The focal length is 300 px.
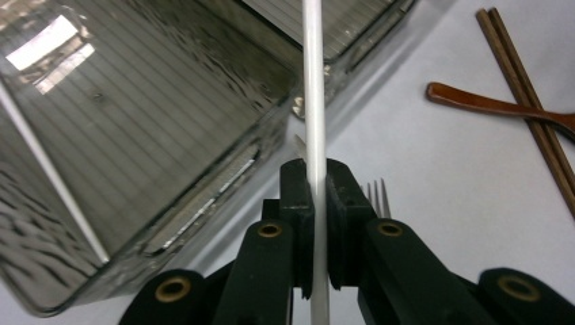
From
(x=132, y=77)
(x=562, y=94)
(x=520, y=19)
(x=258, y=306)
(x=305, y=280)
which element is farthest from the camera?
(x=520, y=19)

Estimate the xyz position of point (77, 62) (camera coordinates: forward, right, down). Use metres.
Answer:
(0.232, -0.166, -0.080)

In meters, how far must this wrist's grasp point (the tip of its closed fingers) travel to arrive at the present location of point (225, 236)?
0.11

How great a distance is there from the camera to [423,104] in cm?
24.3

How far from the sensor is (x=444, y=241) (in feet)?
0.69

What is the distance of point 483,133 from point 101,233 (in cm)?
29.5

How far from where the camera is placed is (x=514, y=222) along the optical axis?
21.7 cm

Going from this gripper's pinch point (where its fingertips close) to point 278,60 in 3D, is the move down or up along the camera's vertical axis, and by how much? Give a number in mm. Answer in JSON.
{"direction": "up", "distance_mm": 62}

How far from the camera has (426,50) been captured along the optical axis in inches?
10.26

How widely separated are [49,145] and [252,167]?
0.15 metres

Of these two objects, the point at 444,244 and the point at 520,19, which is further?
the point at 520,19

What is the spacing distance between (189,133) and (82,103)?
0.09 metres

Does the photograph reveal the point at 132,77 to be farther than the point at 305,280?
Yes

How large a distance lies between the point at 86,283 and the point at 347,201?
0.359 feet

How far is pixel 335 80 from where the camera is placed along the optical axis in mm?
196

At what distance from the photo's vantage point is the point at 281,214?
0.257ft

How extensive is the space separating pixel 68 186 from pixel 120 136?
4.8 centimetres

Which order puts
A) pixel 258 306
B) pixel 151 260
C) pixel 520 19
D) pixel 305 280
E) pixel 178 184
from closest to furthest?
pixel 258 306 → pixel 305 280 → pixel 151 260 → pixel 178 184 → pixel 520 19

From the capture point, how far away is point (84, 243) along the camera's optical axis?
19.0 cm

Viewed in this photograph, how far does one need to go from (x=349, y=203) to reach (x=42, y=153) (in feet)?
0.74

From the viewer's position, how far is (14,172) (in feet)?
0.66

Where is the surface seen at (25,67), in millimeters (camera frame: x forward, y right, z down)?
(228, -205, -75)

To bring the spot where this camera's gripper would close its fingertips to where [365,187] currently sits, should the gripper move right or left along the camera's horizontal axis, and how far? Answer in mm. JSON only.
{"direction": "right", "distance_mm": 48}

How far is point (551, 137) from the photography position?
235mm

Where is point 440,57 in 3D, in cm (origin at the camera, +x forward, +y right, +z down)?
(25.9, 13.5, -9.4)

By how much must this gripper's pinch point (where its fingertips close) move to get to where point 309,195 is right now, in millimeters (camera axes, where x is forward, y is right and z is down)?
(-29, -3, 2)

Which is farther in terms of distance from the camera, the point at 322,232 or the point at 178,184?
the point at 178,184
